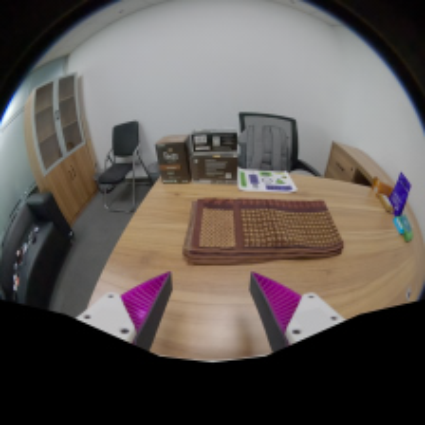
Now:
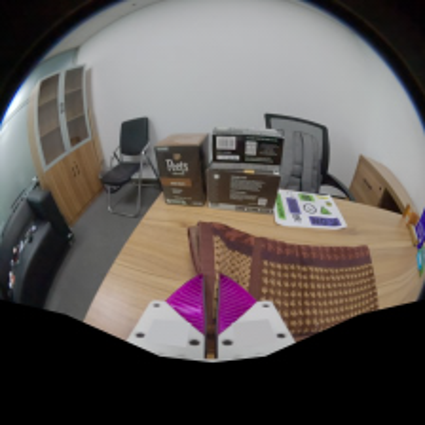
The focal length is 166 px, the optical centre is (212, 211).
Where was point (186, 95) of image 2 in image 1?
[172, 100]
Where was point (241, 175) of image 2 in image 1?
[212, 159]
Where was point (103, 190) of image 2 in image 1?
[98, 191]
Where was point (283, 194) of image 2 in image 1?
[247, 172]
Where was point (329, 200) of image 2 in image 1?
[285, 174]
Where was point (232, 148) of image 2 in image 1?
[204, 142]
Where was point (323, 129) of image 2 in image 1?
[291, 122]
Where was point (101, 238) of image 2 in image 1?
[100, 233]
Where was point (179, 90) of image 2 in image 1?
[165, 95]
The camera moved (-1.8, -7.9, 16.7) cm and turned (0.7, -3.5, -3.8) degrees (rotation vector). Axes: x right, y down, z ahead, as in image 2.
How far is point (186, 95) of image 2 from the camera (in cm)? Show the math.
Same point in image 1: (172, 100)
Lens distortion: too large to triangulate
Depth by eye ~ 118.3 cm
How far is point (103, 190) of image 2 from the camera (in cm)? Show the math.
Same point in image 1: (98, 191)
Lens distortion: too large to triangulate
Depth by eye ~ 185.1 cm
